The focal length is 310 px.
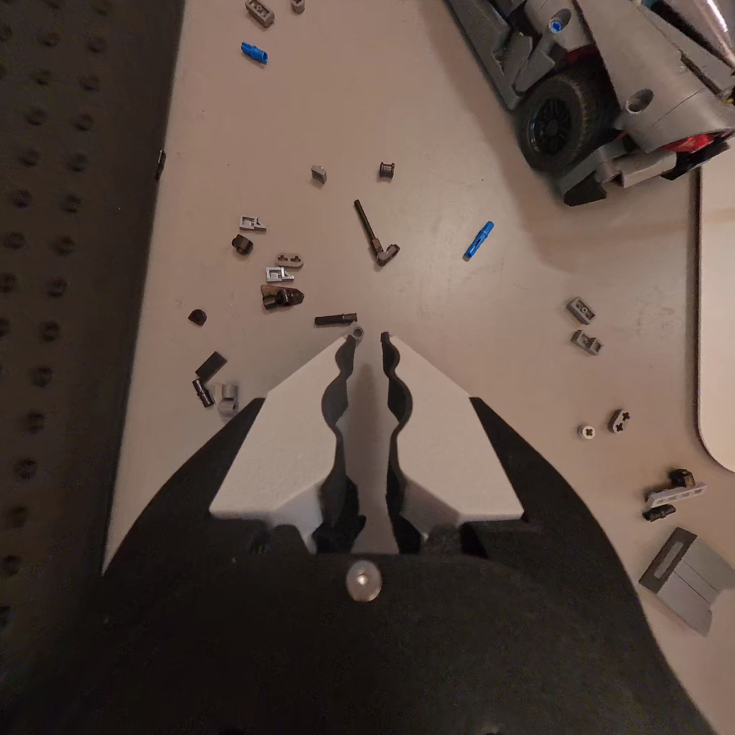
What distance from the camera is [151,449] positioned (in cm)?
16.7

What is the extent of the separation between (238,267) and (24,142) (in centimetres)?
11.4

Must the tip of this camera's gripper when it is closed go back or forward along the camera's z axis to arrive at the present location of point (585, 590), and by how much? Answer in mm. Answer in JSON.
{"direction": "back", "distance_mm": 101}

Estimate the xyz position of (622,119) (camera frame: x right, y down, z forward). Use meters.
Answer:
(0.115, -0.112, 0.139)

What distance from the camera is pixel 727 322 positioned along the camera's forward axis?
0.19 m

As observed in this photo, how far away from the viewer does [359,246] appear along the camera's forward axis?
0.597 ft

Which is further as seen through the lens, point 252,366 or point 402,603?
point 252,366

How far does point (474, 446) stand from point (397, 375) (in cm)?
3.5

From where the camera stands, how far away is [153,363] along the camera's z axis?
171mm

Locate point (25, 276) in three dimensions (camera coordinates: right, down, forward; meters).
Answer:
(-0.166, -0.044, 0.150)

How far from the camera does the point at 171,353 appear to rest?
17.2 centimetres

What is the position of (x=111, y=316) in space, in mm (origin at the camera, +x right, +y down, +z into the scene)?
(-131, -26, 158)

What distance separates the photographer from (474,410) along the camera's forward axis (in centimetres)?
9.0

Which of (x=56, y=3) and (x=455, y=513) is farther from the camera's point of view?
(x=56, y=3)

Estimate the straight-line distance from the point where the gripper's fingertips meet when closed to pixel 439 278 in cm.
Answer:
6.5

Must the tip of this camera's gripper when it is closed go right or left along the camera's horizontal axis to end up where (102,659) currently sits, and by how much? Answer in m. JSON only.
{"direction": "left", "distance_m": 0.038}

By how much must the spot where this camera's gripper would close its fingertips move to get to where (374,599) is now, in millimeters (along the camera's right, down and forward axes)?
(1, 51, -105)

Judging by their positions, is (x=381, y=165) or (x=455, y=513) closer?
(x=455, y=513)

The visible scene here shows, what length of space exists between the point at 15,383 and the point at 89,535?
81 millimetres

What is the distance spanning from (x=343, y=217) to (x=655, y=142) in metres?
0.15

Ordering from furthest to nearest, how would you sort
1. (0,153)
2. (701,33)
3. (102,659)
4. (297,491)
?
(0,153) > (701,33) > (297,491) > (102,659)

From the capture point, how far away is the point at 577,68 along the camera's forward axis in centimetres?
15.0

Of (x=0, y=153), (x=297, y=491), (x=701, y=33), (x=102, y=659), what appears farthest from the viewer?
(x=0, y=153)

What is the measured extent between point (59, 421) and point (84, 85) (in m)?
0.17

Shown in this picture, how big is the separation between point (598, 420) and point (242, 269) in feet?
0.74

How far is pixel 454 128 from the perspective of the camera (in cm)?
19.0

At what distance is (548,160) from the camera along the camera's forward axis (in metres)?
0.18
